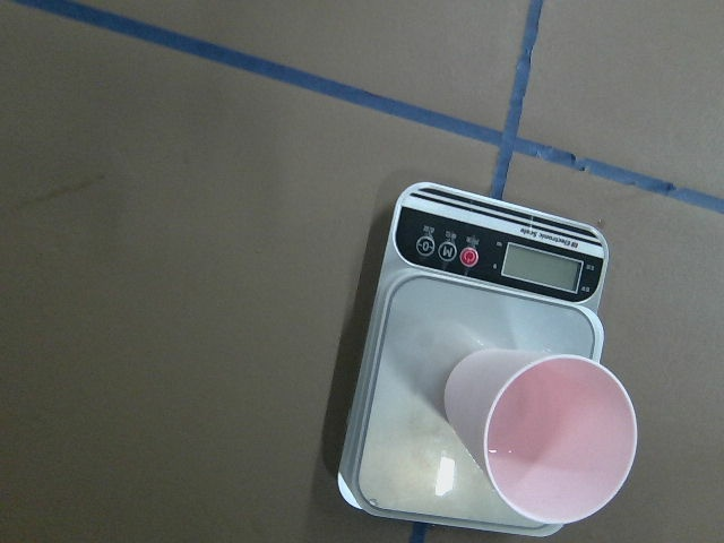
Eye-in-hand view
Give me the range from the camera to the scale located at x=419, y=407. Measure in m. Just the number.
0.346

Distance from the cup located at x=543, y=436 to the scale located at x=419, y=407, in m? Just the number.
0.078

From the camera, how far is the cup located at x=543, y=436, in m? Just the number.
0.315

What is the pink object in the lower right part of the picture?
It is a pink cup.

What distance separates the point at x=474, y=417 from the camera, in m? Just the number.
0.285

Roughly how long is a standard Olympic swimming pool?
50 metres

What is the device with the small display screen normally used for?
It is normally used for weighing things.

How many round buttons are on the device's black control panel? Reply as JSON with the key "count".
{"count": 3}

